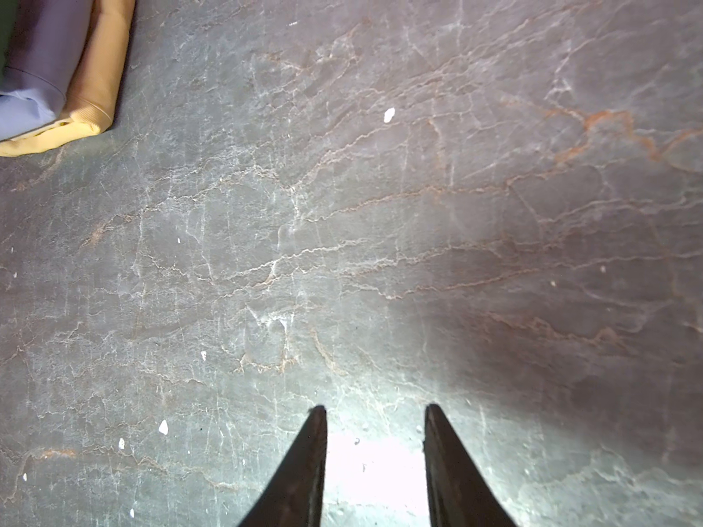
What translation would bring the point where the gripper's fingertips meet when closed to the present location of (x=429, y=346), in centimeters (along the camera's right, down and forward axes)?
(3.2, -1.1, 4.5)

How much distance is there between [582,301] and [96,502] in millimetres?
349

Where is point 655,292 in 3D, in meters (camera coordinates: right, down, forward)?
(0.115, 0.010, 0.104)

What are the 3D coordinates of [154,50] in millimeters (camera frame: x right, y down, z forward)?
(-166, -170, 260)

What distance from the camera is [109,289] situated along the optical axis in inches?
10.16

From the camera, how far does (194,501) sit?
198 mm

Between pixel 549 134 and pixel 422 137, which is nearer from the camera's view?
pixel 549 134

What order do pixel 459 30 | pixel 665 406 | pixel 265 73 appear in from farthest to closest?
pixel 265 73
pixel 459 30
pixel 665 406

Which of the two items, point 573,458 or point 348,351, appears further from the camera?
point 348,351

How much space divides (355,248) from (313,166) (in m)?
0.055

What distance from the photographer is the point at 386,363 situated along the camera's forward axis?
14.9cm

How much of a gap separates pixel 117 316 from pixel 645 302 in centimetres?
33.1

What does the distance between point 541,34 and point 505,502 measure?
0.193 meters

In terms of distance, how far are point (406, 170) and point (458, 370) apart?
95mm

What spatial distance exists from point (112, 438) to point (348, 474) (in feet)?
0.655

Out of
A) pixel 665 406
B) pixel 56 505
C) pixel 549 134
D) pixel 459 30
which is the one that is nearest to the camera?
pixel 665 406

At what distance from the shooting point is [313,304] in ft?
0.560

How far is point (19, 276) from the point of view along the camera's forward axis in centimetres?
33.0

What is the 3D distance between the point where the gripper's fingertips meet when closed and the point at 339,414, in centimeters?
6.9

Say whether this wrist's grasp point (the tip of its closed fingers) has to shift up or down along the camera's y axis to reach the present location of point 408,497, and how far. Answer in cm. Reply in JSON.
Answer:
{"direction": "down", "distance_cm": 5.4}

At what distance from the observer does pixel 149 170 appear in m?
0.249

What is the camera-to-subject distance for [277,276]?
0.601 ft

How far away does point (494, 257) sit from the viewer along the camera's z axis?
130 millimetres

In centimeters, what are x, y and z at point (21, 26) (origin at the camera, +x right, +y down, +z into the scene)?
(-23.4, -15.9, 22.4)

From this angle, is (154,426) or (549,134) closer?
(549,134)

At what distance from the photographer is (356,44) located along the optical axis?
0.561 feet

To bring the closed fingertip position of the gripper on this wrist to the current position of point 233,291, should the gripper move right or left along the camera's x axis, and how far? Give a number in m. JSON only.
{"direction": "left", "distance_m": 0.081}
